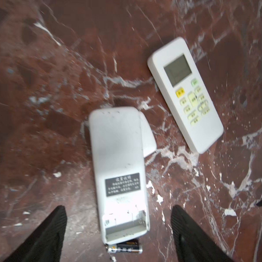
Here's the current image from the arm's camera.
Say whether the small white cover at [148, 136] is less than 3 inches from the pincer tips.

nope

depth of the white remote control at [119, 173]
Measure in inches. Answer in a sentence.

It's 6.0 inches away.

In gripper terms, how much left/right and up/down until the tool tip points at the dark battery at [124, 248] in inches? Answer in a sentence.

You'd go 0.3 inches to the right and 3.8 inches down.

